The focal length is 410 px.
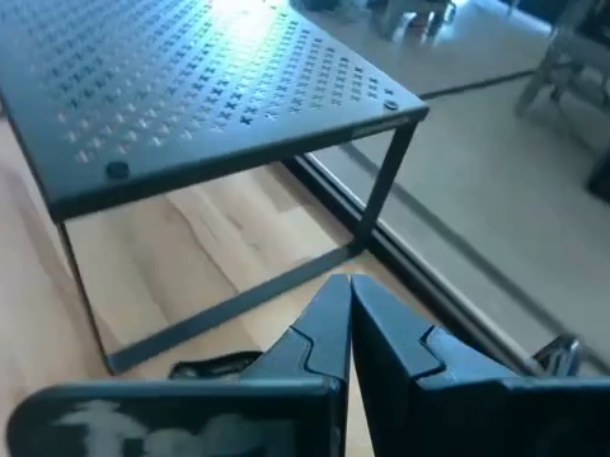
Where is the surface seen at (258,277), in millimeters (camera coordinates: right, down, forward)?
(-38, 40, 343)

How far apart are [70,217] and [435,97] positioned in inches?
109.56

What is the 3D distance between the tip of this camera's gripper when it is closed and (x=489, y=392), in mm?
69

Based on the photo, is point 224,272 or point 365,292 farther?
point 224,272

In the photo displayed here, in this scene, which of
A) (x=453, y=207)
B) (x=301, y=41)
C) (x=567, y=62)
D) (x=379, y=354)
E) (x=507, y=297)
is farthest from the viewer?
(x=567, y=62)

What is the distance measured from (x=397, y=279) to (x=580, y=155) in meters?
2.71

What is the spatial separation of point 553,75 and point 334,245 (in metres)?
2.98

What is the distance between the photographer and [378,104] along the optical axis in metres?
0.26

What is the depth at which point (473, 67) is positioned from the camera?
3089 millimetres

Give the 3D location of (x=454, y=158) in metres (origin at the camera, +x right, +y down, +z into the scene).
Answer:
(0.791, -0.374, 2.165)

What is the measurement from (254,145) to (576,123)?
3.29 meters

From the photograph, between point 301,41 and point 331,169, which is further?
point 331,169

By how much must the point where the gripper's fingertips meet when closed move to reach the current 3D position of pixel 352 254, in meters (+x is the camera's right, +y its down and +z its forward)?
(0.029, 0.006, 0.271)

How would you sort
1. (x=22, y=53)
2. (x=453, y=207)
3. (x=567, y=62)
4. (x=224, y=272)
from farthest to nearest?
(x=567, y=62), (x=453, y=207), (x=224, y=272), (x=22, y=53)

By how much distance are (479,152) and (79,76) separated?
2340 mm

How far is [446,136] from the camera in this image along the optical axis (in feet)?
7.60

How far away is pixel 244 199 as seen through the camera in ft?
1.32

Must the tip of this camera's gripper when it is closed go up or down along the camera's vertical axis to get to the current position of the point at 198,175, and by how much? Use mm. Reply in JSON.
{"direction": "up", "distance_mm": 43}

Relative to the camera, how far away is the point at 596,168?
7.120 ft

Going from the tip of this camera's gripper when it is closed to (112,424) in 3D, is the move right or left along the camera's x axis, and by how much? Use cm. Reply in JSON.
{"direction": "left", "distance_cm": 3.0}

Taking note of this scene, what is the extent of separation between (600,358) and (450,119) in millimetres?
1535

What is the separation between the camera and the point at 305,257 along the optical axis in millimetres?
368

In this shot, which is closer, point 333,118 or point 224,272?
point 333,118

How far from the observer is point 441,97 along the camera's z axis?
2665 millimetres

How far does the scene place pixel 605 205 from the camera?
7.046 feet

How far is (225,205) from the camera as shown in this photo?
1.286ft

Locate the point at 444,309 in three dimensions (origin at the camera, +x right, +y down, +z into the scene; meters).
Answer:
(0.115, 0.067, 0.339)
